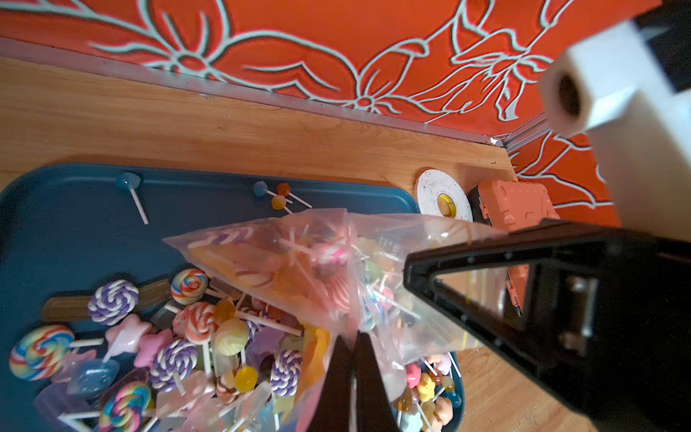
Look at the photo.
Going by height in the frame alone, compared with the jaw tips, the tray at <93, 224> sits higher.
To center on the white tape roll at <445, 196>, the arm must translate right.
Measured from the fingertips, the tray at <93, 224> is 21.4 cm away.
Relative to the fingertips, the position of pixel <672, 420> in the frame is lower.
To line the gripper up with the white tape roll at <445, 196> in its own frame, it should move 15.6 cm right and 7.3 cm down.
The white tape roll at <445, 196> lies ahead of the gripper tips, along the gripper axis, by 29.9 cm.
